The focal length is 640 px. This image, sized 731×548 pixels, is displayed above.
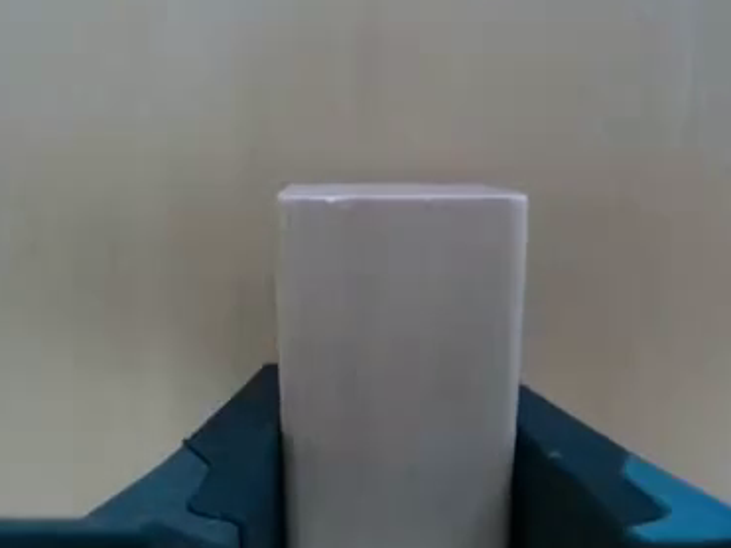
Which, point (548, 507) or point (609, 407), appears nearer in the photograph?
point (548, 507)

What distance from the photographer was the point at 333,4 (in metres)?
0.100

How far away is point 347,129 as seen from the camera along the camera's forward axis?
0.105 m

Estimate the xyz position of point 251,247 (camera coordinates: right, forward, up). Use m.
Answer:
(-0.020, 0.109, 0.005)

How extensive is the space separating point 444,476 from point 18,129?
8.4 centimetres

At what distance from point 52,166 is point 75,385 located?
1.56 inches

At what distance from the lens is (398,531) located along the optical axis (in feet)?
0.264

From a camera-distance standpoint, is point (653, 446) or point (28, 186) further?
point (653, 446)

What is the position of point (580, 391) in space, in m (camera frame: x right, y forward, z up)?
(0.041, 0.123, -0.022)

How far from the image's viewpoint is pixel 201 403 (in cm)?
11.7

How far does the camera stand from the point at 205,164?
0.105 metres

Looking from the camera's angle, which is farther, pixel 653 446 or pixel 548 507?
pixel 653 446

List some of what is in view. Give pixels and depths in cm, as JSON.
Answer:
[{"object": "pale tan block", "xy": [398, 391], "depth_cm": 7.8}]

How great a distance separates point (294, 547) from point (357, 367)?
25 mm

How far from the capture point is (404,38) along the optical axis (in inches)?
4.03

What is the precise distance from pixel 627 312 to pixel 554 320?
1.4 cm

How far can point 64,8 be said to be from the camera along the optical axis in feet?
0.315

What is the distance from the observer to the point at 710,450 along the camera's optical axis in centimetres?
13.0
